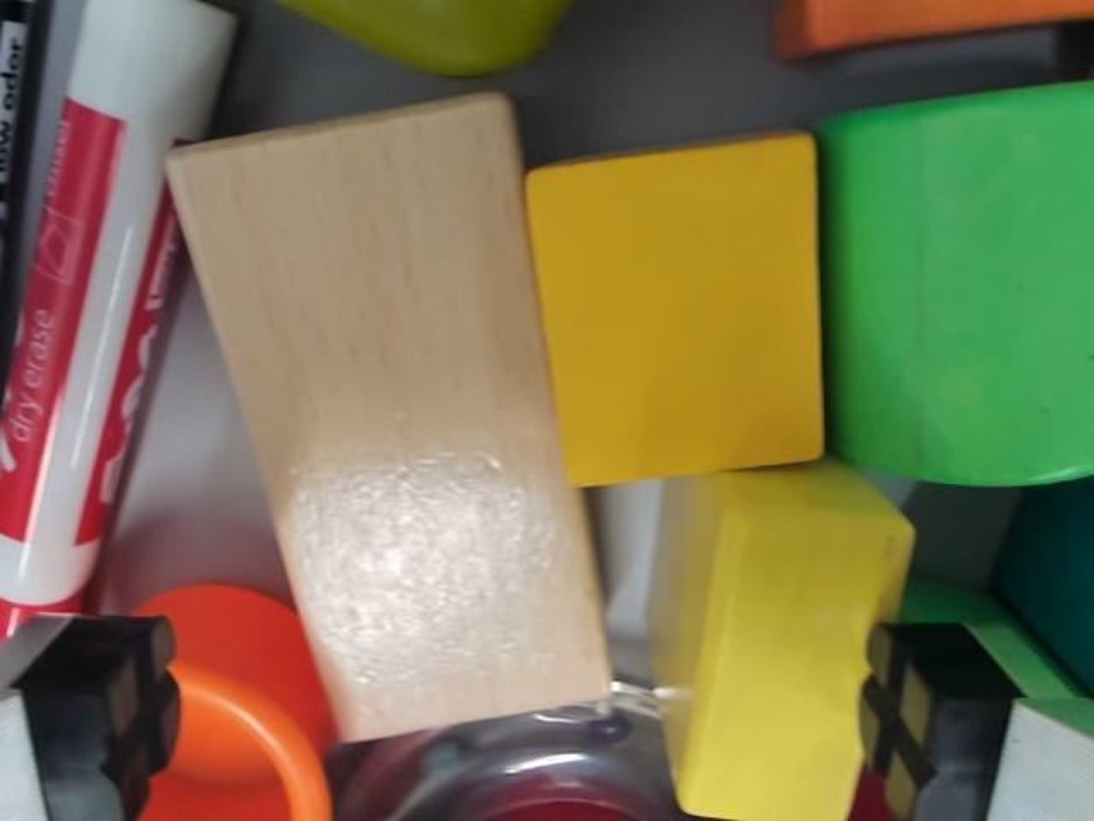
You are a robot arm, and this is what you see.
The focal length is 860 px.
the yellow cube at (x=677, y=255) width, estimated: 3 cm.
depth to the orange block at (x=811, y=26): 11 cm.
